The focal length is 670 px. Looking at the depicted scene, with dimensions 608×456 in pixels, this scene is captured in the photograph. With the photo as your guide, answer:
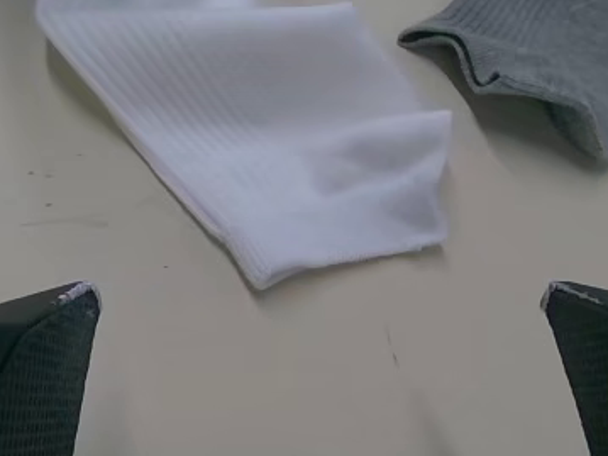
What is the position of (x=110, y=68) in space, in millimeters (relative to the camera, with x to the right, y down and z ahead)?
(-59, -48, 199)

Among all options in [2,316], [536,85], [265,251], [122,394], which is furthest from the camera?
[536,85]

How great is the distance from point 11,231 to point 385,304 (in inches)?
3.95

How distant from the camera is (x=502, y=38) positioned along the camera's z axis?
10.29 inches

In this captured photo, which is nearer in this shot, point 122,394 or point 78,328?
point 78,328

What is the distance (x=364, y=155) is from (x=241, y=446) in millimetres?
104

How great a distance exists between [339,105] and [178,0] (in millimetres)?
72

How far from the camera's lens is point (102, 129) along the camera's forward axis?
0.194m

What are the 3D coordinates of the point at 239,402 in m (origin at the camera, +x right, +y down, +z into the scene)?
(-0.015, 0.041, 0.153)

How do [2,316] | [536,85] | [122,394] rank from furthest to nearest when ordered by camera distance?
1. [536,85]
2. [122,394]
3. [2,316]

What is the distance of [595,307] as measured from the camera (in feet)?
0.295

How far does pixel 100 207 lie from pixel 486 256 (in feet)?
0.375

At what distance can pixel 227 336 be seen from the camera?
16.4cm

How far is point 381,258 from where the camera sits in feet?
0.630

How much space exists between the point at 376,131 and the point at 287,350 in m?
0.084

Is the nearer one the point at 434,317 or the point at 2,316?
the point at 2,316

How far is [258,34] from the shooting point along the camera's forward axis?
0.211 metres

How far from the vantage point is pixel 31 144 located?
0.604ft

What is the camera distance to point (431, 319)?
18.4 cm

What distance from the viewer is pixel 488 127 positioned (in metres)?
0.243

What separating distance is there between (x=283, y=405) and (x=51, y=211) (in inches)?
3.12

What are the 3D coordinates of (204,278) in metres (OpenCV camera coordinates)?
(-0.026, 0.013, 0.172)

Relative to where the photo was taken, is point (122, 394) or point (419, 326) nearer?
point (122, 394)
